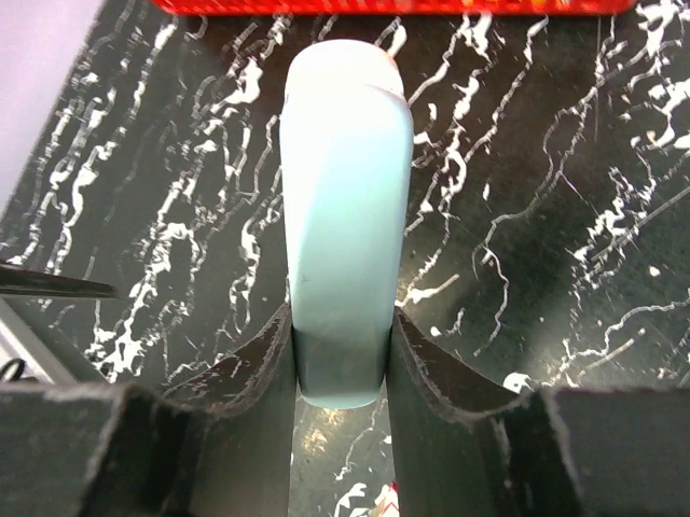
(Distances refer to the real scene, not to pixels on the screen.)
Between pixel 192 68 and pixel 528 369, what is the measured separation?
1.226 ft

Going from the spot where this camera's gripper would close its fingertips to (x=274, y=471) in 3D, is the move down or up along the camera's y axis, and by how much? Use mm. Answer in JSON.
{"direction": "down", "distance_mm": 28}

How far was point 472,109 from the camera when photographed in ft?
0.918

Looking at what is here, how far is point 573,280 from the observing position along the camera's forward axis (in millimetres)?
245

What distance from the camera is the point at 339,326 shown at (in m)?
0.117

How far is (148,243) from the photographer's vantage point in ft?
1.243

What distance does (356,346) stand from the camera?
12.1 centimetres

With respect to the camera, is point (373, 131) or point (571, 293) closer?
point (373, 131)

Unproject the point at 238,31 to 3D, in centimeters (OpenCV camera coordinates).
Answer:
(-9.7, -20.4, 36.8)

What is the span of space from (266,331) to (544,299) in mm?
191

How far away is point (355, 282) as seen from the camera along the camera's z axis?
11.0 centimetres

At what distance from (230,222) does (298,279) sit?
254 mm

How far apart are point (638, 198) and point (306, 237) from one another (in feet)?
0.729

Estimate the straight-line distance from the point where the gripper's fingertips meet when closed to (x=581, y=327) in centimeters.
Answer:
16.4

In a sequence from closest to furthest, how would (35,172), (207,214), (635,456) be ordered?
1. (635,456)
2. (207,214)
3. (35,172)

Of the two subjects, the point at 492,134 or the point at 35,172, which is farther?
the point at 35,172

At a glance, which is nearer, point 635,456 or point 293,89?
point 635,456

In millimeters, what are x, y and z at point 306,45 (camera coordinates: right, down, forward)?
(-34, -175, 338)

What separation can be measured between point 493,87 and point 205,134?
23.9cm

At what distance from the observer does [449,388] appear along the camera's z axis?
7.8cm

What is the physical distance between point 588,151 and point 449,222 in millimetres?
91

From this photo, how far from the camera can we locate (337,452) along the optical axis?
287mm

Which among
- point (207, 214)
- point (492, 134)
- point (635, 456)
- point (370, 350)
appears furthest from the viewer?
point (207, 214)

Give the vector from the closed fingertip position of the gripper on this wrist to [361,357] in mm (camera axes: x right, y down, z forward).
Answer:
(5, 8, -26)

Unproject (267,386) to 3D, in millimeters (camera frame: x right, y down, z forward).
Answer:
(-17, 25, 86)

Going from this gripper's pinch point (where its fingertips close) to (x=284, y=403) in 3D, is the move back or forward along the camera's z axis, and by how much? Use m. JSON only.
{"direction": "back", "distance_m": 0.040}

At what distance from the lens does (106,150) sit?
0.417m
